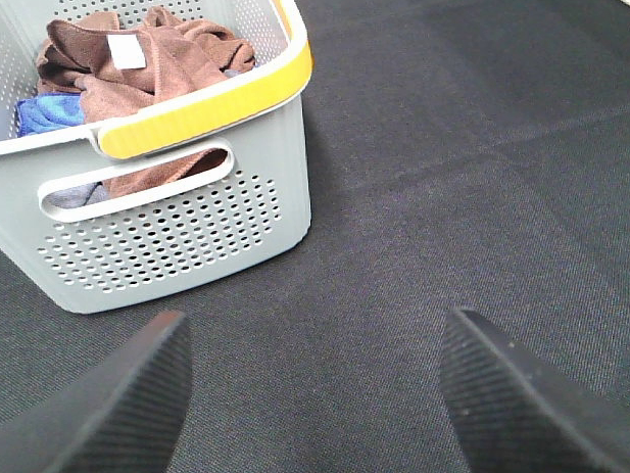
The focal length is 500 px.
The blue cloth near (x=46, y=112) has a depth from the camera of 47.2 cm.
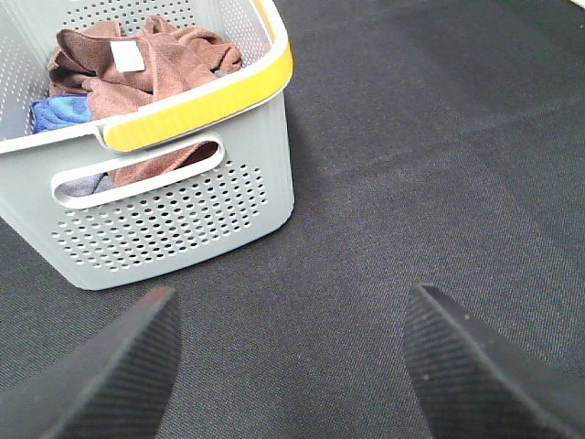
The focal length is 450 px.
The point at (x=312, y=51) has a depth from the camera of 65.8 cm.
